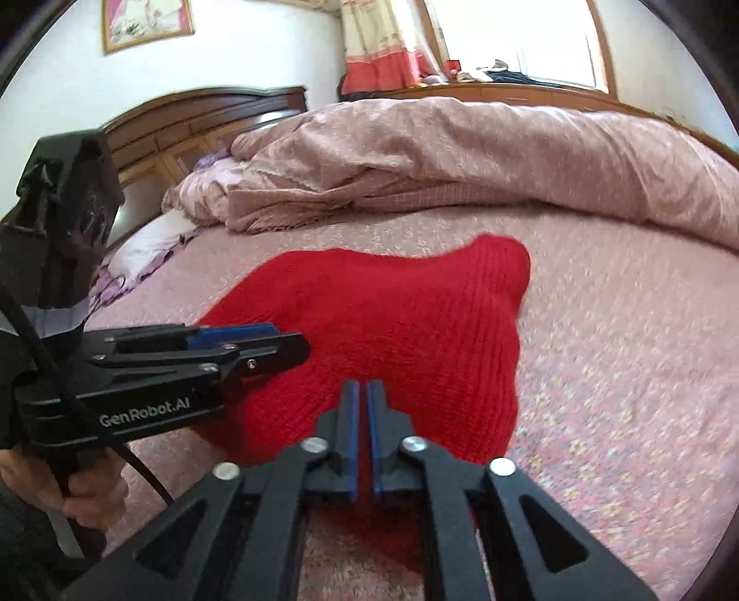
Please report the distance between the lens and the dark wooden headboard at pixel (203,116). Answer in a sentence. -> The z-distance from the camera to the dark wooden headboard at pixel (203,116) is 1043 mm.
Please report the distance between the lens and the spot at (258,158). Answer in a sentence. -> The z-distance from the camera to the spot at (258,158) is 539 mm.
Please report the distance between the lens and the spot at (225,383). Answer in a sentence. -> The z-distance from the camera to the spot at (225,383) is 95 mm.
Please report the distance between the lens and the spot at (520,319). Answer in a sentence. -> The z-distance from the camera to the spot at (520,319) is 216 mm.
Please report the distance between the lens and the white pillow at pixel (148,240). Answer in a sentence. -> The z-distance from the camera to the white pillow at pixel (148,240) is 668 mm.
Please report the distance between the lens and the spot at (487,440). Answer in a sentence. -> The z-distance from the camera to the spot at (487,440) is 98 mm.
Is the spot at (365,353) more distant from the camera than 300 mm? (Y/N) -> N.
